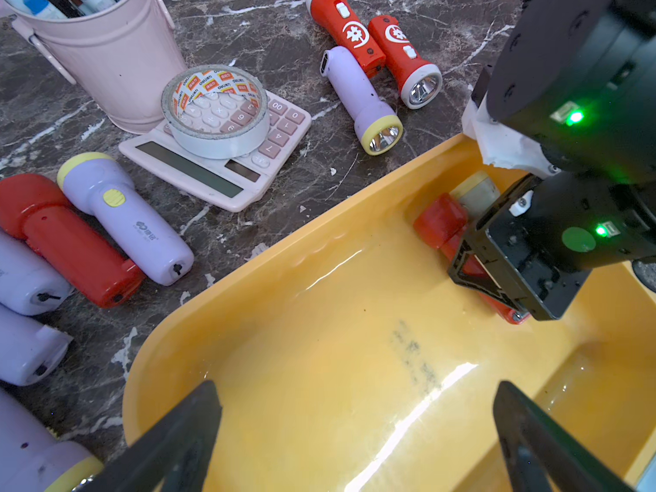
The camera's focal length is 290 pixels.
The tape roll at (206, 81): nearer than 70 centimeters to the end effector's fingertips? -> Yes
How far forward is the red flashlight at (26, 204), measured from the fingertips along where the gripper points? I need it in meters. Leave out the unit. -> 0.149
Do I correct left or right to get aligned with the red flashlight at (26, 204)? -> left
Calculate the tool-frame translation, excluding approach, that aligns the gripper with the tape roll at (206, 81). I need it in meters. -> 0.150 left, then 0.079 up
